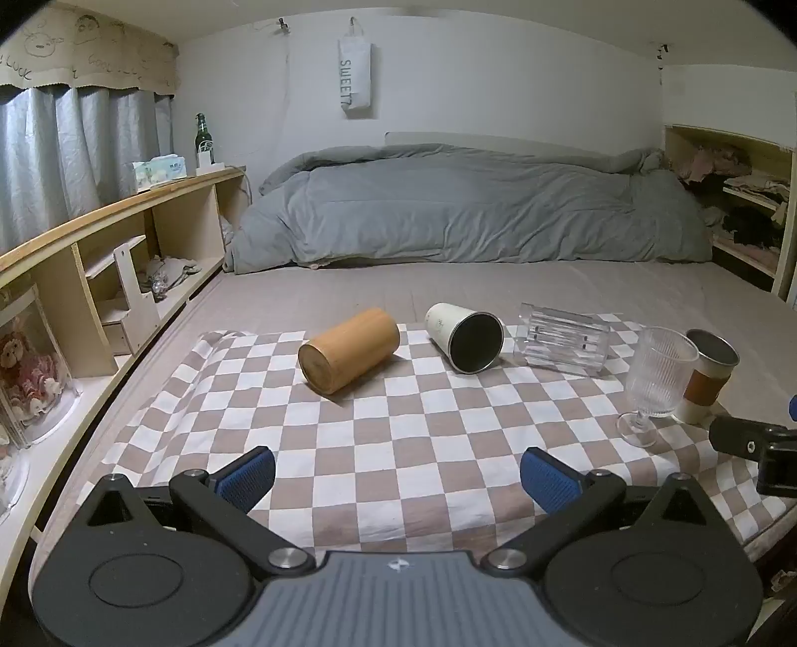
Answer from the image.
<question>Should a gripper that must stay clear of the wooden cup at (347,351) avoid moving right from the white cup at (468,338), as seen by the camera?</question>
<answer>no</answer>
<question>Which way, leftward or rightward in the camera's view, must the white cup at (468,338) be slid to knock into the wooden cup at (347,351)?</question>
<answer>leftward</answer>
